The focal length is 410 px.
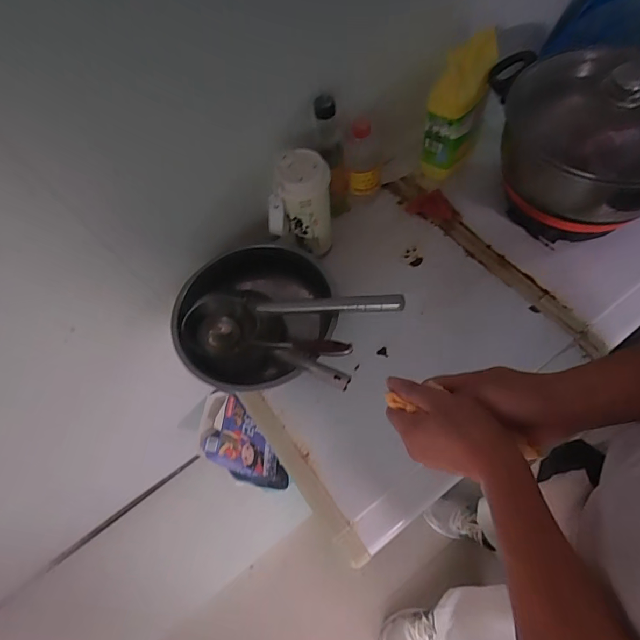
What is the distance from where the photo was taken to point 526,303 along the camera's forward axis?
699 mm

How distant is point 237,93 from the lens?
0.598m

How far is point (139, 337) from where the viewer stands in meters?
1.280

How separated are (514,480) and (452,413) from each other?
0.079m

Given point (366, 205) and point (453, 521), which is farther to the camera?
point (453, 521)

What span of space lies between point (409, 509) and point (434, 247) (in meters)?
0.457

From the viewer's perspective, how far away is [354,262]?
2.442 ft

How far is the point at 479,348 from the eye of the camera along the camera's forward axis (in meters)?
0.687

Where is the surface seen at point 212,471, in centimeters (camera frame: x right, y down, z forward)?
(-38.5, 54.5, 147.3)

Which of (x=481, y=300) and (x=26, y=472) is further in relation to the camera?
(x=26, y=472)

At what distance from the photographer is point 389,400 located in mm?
472

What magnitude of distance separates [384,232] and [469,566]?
118.7 centimetres

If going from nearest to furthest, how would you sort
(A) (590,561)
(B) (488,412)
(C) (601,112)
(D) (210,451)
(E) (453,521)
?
(A) (590,561) < (B) (488,412) < (C) (601,112) < (D) (210,451) < (E) (453,521)

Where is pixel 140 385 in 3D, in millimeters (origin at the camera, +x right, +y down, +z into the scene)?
(-603, 219, 1378)

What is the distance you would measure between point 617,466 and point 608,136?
0.519 m

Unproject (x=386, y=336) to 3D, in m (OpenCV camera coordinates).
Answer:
(0.112, 0.028, 0.691)

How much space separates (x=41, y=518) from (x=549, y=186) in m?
1.742

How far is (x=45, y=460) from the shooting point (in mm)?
1352

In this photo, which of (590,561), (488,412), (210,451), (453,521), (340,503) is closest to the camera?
(590,561)

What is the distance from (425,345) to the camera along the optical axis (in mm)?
694

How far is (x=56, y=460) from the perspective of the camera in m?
1.363

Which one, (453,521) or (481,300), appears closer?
(481,300)

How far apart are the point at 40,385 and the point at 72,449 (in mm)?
250
